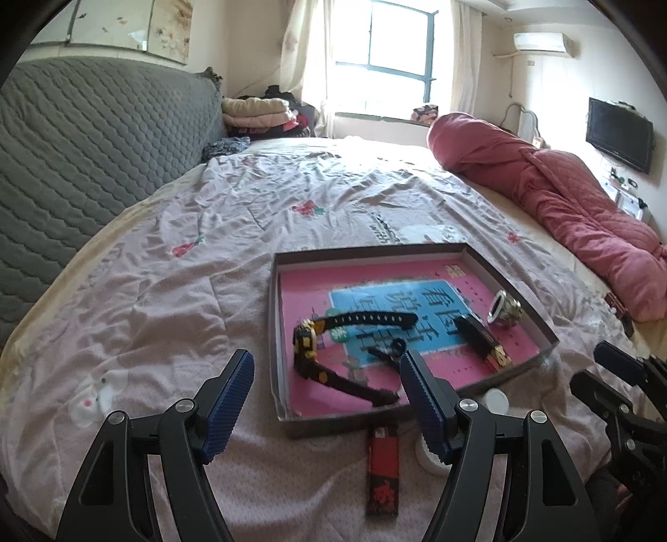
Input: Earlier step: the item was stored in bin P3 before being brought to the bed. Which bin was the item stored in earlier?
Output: Bin P3
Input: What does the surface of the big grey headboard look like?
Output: It has a quilted pattern of stitched lines.
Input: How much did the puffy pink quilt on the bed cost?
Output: Can't tell from a photo
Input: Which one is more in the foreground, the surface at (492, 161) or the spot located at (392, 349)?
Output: The spot located at (392, 349).
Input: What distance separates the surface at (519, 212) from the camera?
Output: ~27.9 in.
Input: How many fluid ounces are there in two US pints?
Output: 32 fluid ounces
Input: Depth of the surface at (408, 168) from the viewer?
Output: ~35.3 in.
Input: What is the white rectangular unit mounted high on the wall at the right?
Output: An air conditioner
